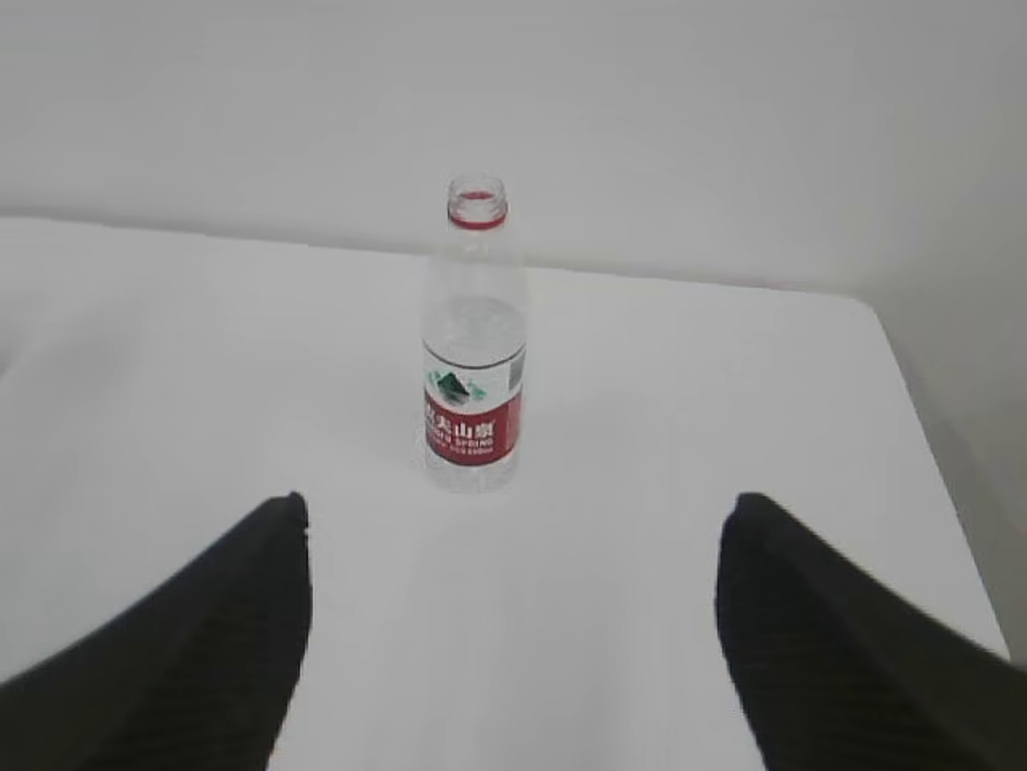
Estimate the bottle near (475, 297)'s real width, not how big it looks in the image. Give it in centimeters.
I'd say 5.8 cm.

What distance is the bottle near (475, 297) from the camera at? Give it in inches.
Close to 16.8 in.

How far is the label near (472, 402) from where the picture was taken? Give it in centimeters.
Around 45.8 cm.

